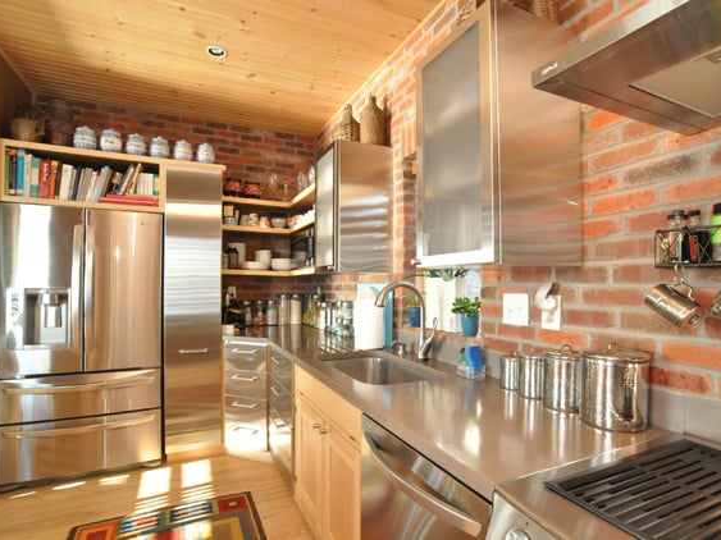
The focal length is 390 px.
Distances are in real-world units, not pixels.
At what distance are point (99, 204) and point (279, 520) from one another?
2296 millimetres

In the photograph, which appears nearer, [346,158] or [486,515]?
[486,515]

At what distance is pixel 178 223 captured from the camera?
112 inches

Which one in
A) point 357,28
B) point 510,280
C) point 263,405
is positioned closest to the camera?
point 510,280

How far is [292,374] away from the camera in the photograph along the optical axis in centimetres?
219

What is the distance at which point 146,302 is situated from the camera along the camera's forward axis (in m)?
2.72

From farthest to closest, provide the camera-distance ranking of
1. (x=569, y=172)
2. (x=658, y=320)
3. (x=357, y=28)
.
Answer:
(x=357, y=28), (x=569, y=172), (x=658, y=320)

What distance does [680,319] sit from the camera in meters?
0.96

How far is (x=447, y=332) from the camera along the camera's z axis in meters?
2.00

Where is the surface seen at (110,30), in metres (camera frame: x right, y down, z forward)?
(-1.43, -1.37, 2.24)

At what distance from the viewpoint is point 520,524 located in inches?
27.4

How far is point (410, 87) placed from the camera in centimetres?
230

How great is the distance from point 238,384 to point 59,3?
2.47 m

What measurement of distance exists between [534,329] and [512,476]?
0.81m

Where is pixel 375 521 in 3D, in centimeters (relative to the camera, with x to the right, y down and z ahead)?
(5, 79, 124)

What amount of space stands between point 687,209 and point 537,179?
0.40 meters

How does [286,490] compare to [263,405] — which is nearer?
[286,490]

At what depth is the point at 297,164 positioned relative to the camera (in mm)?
3851

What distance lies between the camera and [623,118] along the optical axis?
1213mm

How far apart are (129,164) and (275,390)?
1.96 m

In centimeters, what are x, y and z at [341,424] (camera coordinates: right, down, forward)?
(-7, 59, 151)

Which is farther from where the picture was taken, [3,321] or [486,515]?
[3,321]

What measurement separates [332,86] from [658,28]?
2507 millimetres
